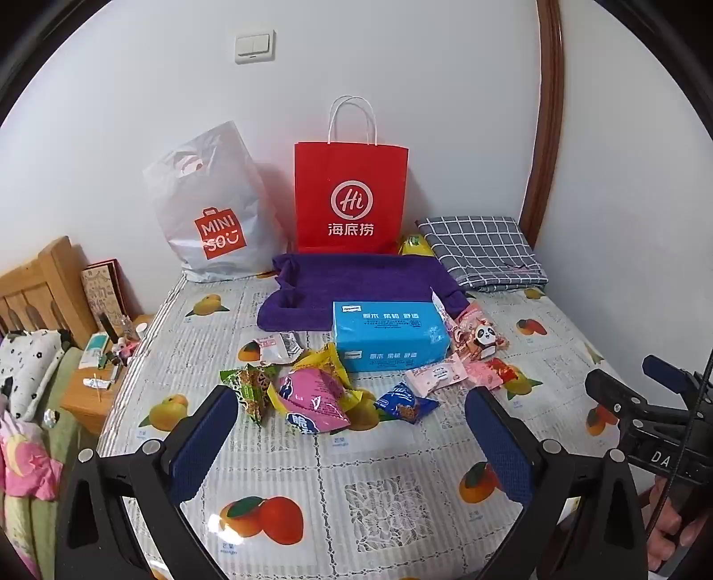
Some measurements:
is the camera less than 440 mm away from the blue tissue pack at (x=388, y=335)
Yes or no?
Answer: yes
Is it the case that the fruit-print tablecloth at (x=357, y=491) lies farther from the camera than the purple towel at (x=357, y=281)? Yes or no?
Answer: no
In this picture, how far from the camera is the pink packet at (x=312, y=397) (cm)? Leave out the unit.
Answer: 26
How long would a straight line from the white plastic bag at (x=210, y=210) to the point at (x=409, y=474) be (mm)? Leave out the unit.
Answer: 522
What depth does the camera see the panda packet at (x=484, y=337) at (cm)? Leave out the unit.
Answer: 38
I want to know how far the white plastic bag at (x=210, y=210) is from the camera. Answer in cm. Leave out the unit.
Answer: 44
